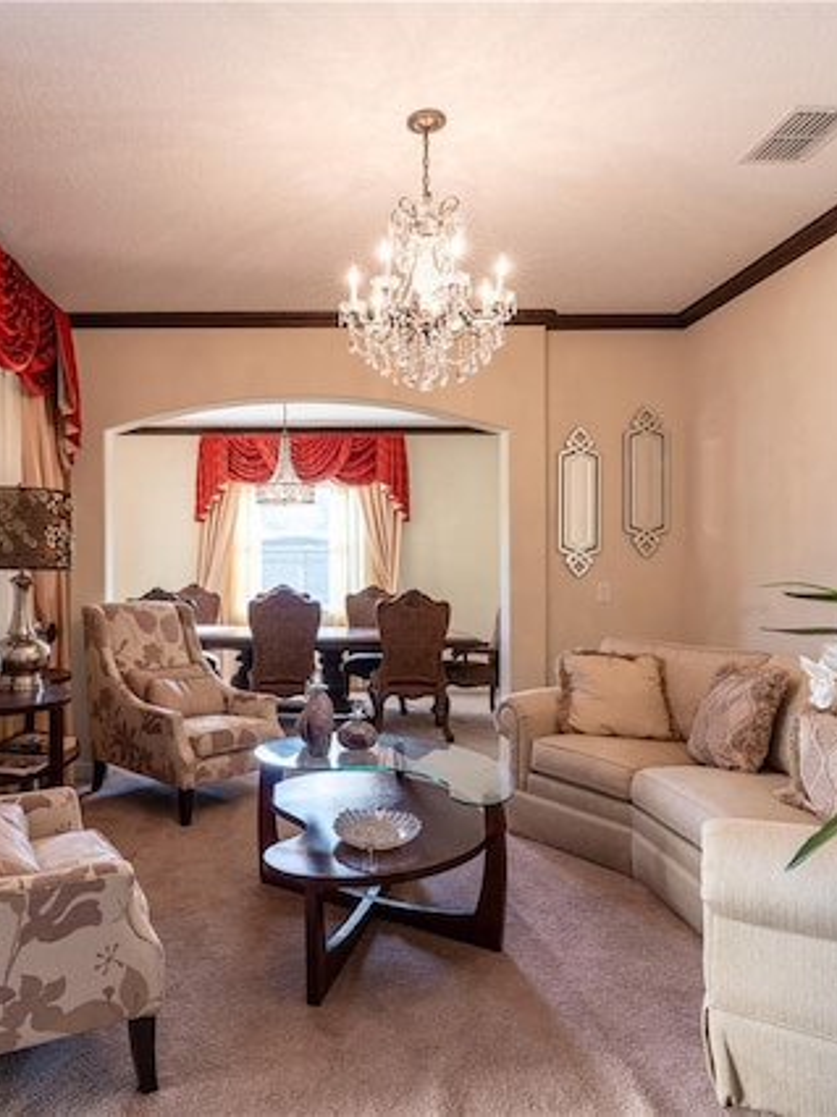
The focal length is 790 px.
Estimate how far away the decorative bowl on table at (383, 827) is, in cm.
245.1
